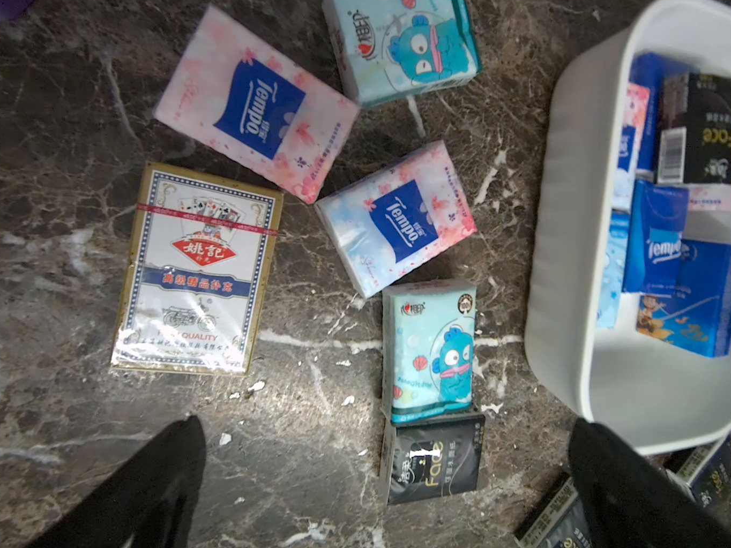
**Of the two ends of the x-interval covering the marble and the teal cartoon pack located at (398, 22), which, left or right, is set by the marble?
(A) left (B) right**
(A) left

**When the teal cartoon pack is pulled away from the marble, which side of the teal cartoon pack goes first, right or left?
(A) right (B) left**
(A) right

